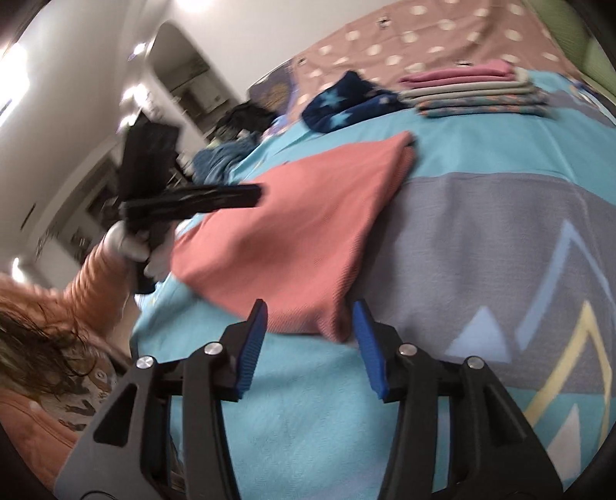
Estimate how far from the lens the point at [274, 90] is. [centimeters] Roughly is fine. 138 centimeters
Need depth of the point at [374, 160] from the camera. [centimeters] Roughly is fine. 24 centimeters
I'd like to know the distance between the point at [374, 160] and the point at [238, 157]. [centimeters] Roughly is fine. 106 centimeters
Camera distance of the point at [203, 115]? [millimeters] 3471 millimeters
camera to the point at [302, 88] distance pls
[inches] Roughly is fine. 47 inches
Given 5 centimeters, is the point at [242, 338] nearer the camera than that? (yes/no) no
